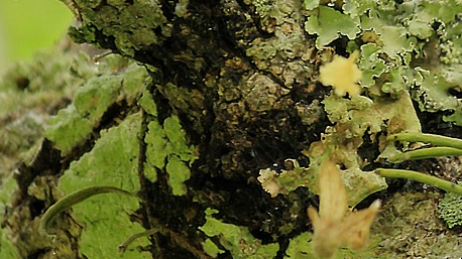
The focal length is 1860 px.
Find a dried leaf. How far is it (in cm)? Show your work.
Pixel: (337, 216)
Opposite edges: (330, 159), (341, 247)
Span in pixels = √((341 − 330)² + (247 − 159)²) = 89 px
Physical span ≈ 1.8 cm
Depth = focal length × physical span ÷ span in pixels = 1860 × 1.8 ÷ 89 = 37.6 cm
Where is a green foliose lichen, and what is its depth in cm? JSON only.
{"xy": [403, 31], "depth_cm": 43.0}
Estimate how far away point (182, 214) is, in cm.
40.7
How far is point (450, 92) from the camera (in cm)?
42.4
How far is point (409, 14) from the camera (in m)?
0.44
